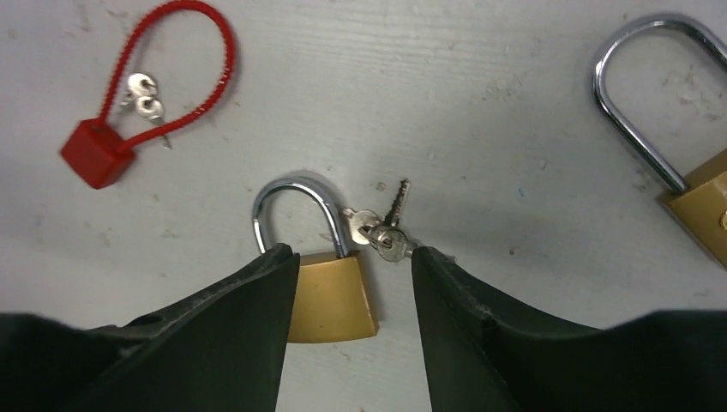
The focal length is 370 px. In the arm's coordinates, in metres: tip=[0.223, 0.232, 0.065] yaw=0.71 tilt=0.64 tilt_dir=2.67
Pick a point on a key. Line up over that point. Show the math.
Key: pixel (362, 219)
Where the gripper would land: (385, 207)
Error right in the image ~ -0.012 m
Error up in the image ~ -0.008 m
Image right, in the arm's axes = (cos(yaw), sin(yaw)) = (cos(0.71), sin(0.71)) = (0.758, 0.652)
Image up, in the arm's axes = (-sin(yaw), cos(yaw)) = (-0.652, 0.758)
Move = error right * image right + error up * image up = -0.012 * (0.758, 0.652) + (-0.008) * (-0.652, 0.758) = (-0.004, -0.014) m
New position = tip + move = (0.223, 0.232) + (-0.004, -0.014) = (0.219, 0.218) m
Length of the move = sqrt((-0.004)**2 + (-0.014)**2) = 0.015 m
Lined up before the move (within 0.02 m)? 0.015 < 0.02, so yes
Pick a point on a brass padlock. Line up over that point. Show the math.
Brass padlock: pixel (695, 197)
Where the gripper would land: (385, 207)
Error right in the image ~ 0.135 m
Error up in the image ~ 0.019 m
Image right, in the arm's axes = (cos(yaw), sin(yaw)) = (cos(0.71), sin(0.71)) = (0.758, 0.652)
Image up, in the arm's axes = (-sin(yaw), cos(yaw)) = (-0.652, 0.758)
Move = error right * image right + error up * image up = 0.135 * (0.758, 0.652) + 0.019 * (-0.652, 0.758) = (0.090, 0.102) m
New position = tip + move = (0.223, 0.232) + (0.090, 0.102) = (0.313, 0.334) m
Length of the move = sqrt(0.090**2 + 0.102**2) = 0.136 m
Lined up before the move (within 0.02 m)? 0.136 >= 0.02, so no
